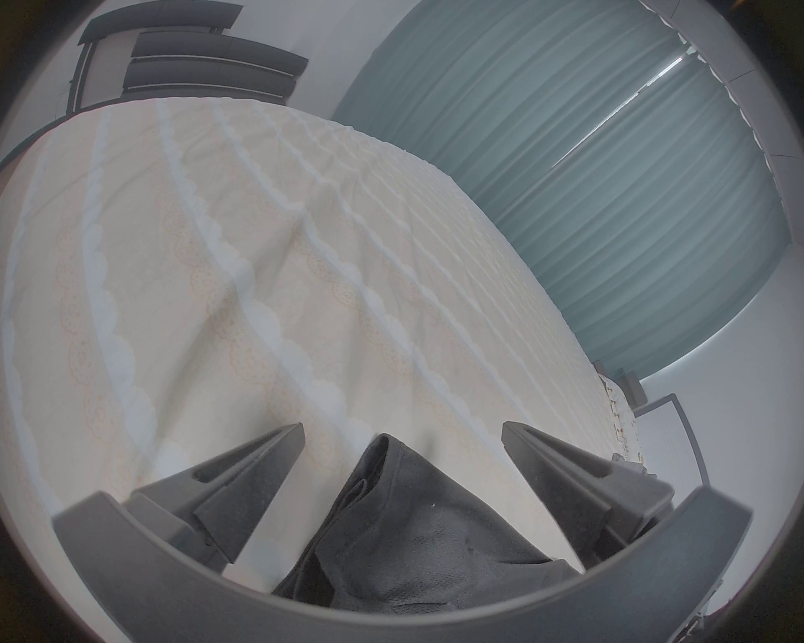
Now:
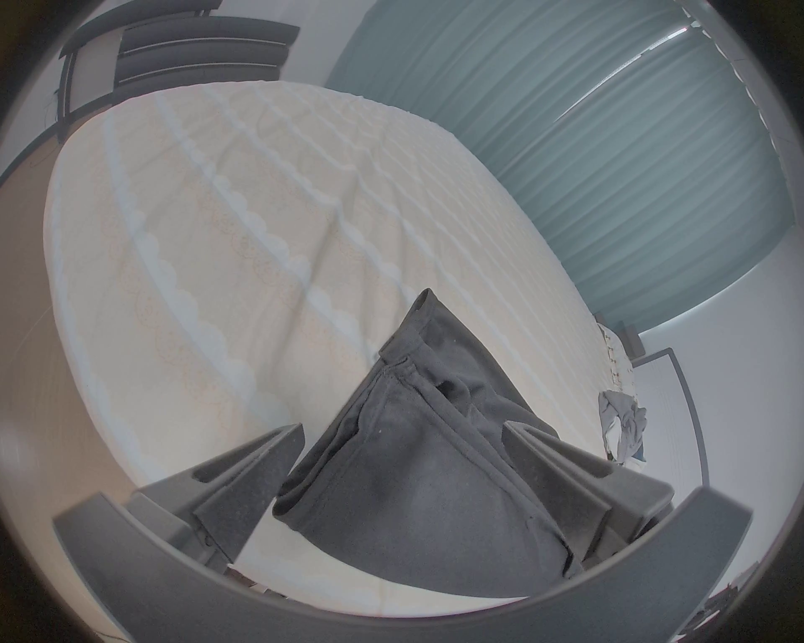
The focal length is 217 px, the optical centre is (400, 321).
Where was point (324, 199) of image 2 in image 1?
[227, 262]
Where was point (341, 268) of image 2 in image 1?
[222, 405]
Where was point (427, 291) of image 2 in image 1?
[387, 442]
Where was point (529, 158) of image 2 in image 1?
[528, 203]
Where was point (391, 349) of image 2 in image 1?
[298, 578]
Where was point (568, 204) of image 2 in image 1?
[567, 250]
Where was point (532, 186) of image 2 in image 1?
[530, 232]
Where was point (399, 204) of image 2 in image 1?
[365, 263]
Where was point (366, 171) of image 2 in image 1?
[323, 212]
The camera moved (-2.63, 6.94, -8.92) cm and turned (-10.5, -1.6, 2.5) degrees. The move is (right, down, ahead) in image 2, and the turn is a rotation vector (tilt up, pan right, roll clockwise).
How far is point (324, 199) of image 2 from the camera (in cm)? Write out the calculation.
In image 1: (227, 262)
Lens distortion: too large to triangulate
Depth ≈ 18.9 cm
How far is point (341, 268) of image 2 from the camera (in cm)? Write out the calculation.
In image 1: (222, 405)
Lens distortion: too large to triangulate
Depth ≈ 17.3 cm
